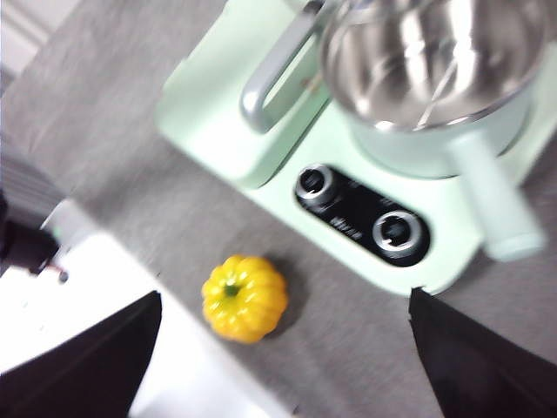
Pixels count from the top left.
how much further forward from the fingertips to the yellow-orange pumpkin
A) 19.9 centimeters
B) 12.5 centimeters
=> A
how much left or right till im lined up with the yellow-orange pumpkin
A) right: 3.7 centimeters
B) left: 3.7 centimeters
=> B
